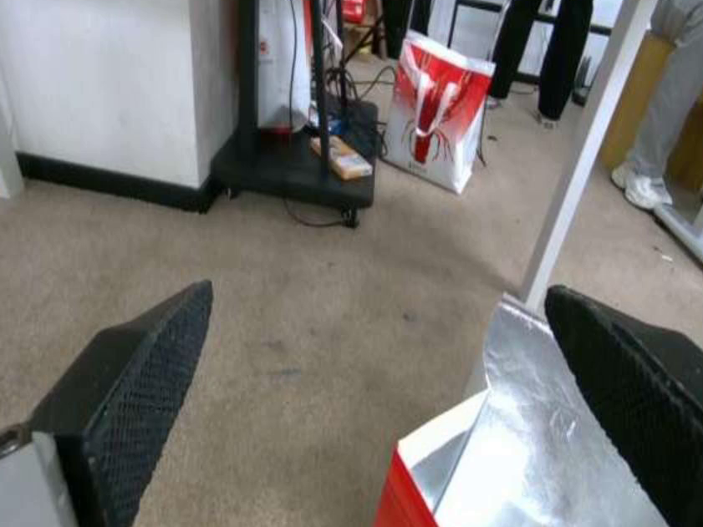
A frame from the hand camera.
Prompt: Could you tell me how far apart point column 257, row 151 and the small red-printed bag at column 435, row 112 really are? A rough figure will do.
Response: approximately 541 mm

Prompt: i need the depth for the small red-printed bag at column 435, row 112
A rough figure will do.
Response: approximately 1240 mm

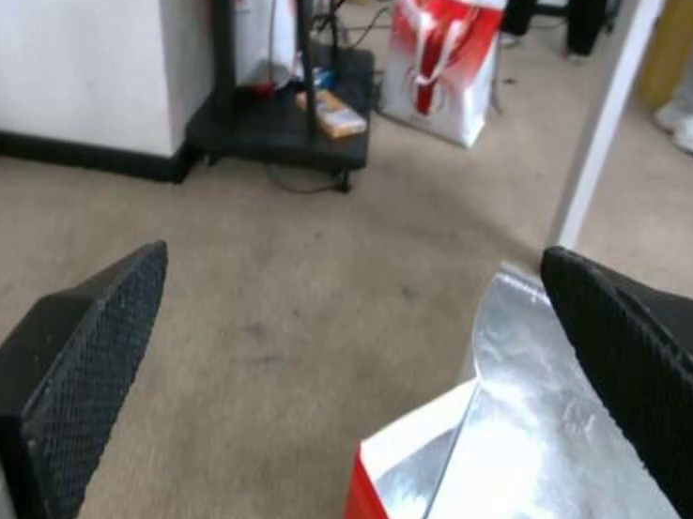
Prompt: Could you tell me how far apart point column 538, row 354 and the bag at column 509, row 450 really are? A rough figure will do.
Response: approximately 72 mm

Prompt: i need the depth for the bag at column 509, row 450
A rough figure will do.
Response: approximately 389 mm

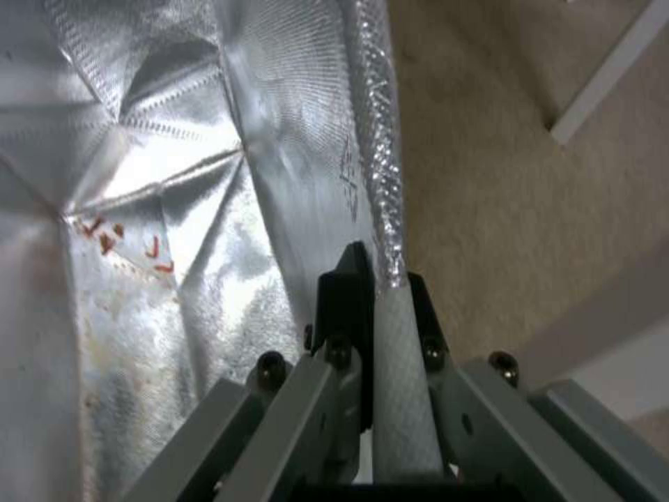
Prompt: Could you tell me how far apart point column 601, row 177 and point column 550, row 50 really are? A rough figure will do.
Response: approximately 280 mm

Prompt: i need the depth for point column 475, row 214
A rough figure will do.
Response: approximately 459 mm

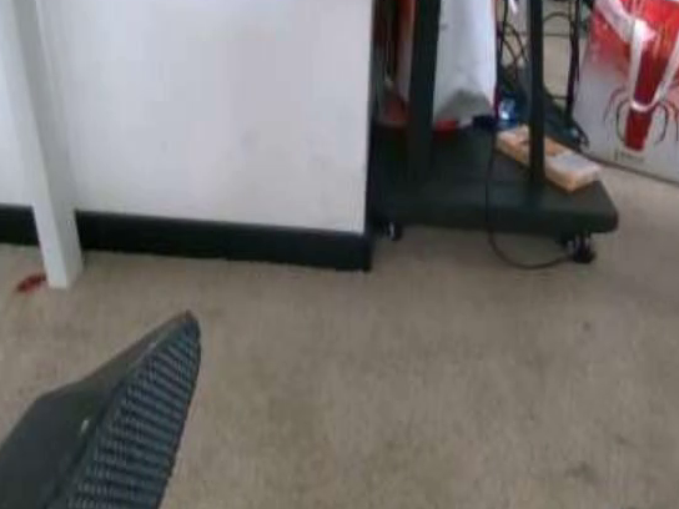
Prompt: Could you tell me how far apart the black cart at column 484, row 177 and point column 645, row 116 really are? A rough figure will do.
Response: approximately 444 mm

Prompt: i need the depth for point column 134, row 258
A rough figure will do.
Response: approximately 960 mm

